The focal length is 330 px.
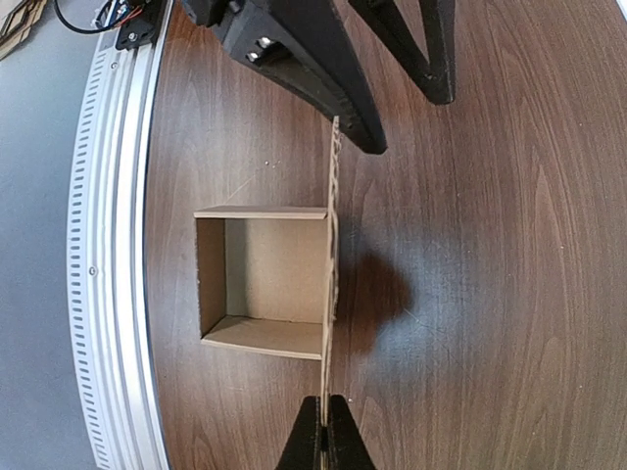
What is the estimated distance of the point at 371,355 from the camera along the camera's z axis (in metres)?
0.29

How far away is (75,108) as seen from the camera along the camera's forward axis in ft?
1.16

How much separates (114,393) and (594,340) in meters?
0.55

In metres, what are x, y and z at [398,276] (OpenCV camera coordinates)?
(0.073, 0.040, 0.298)

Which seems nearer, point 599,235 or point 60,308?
point 599,235

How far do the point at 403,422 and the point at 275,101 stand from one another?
346 millimetres

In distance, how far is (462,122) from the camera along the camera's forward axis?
0.30 m

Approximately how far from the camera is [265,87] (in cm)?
32.7

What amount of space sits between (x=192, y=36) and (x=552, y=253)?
481mm

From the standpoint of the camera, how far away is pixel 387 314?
29.5 cm

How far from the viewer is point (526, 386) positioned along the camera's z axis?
0.26 meters

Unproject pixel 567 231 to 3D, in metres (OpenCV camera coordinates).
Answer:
(0.260, -0.002, 0.280)

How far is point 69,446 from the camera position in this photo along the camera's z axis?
31.0cm

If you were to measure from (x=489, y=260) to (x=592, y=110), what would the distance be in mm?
246

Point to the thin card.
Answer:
(324, 406)

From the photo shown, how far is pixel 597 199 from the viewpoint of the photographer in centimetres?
27.9
